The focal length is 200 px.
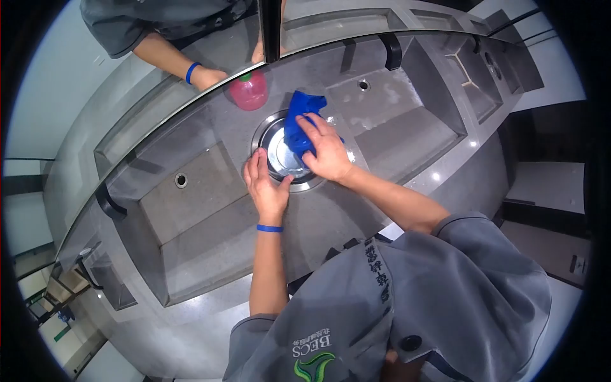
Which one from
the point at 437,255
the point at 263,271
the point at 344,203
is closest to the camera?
the point at 437,255

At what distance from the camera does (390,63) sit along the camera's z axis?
0.378m

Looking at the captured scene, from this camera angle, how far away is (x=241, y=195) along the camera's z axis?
659 mm

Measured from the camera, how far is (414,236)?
26.3 centimetres

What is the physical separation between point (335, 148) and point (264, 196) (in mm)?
178

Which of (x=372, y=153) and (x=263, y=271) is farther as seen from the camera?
(x=372, y=153)

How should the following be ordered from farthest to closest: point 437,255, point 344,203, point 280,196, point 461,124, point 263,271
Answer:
1. point 461,124
2. point 344,203
3. point 280,196
4. point 263,271
5. point 437,255

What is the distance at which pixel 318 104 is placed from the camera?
44.2 cm

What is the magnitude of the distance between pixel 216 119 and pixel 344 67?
0.458 metres

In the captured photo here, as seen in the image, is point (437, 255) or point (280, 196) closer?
point (437, 255)

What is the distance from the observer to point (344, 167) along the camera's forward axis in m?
0.401

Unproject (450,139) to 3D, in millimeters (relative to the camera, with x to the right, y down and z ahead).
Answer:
(589, -194, 592)

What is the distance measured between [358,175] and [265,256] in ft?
0.817

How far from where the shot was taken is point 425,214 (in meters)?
0.298

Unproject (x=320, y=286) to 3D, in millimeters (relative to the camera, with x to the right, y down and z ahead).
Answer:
(28, 146, 265)

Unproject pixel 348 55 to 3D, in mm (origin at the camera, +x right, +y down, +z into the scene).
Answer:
(154, -435, 516)

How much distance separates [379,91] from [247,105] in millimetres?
551

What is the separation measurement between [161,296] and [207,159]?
1.745 feet

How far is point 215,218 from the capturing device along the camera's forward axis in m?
0.622

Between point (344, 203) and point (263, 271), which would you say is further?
point (344, 203)

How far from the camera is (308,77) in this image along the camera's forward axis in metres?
0.468

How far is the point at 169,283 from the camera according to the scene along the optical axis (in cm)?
53.7

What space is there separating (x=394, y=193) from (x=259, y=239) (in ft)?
0.936
